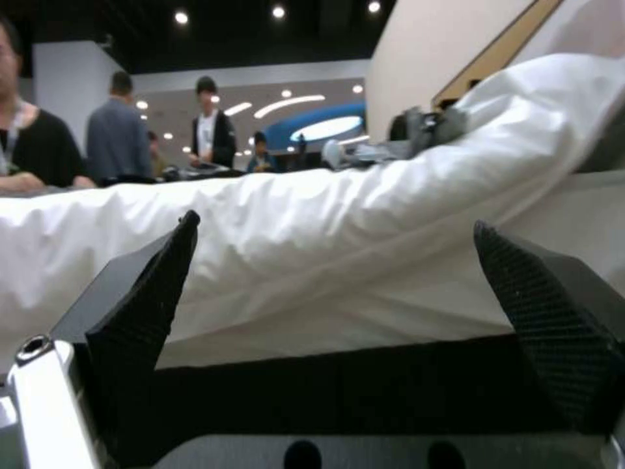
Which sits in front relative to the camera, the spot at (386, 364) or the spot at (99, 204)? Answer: The spot at (99, 204)
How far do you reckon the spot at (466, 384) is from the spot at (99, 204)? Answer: 64.1cm
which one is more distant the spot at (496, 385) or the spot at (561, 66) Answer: The spot at (561, 66)
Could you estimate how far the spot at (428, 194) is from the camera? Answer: 48.6cm
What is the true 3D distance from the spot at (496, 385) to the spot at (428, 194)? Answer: 30.9cm
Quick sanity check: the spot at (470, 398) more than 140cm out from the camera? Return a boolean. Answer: False
